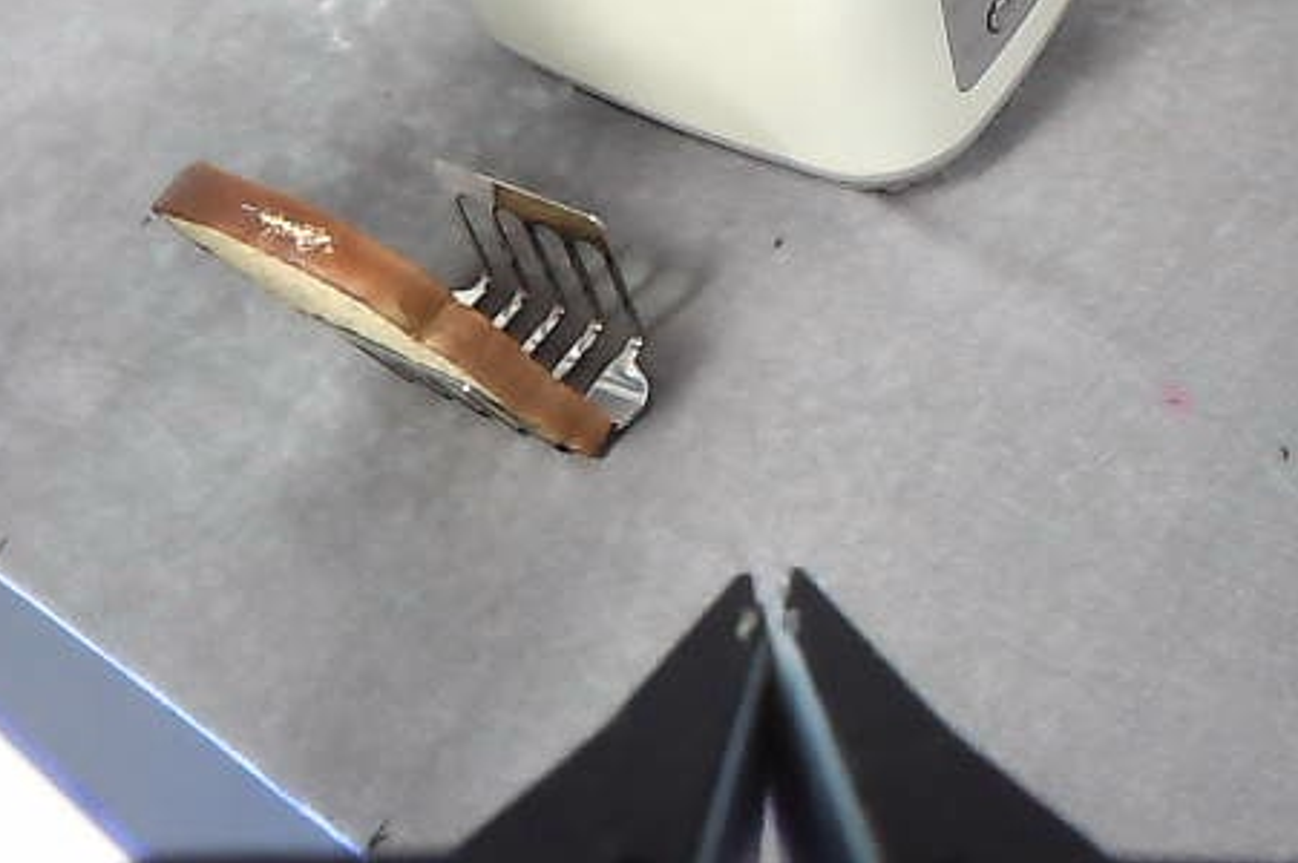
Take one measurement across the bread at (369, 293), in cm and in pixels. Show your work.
Actual size ~ 16.4 cm
Opposite edges: (177, 177), (608, 438)
Size in the image = sqrt((608 - 177)**2 + (438 - 177)**2) = 504 px
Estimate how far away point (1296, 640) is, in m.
0.377
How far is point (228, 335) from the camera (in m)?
0.540
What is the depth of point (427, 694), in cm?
43.8
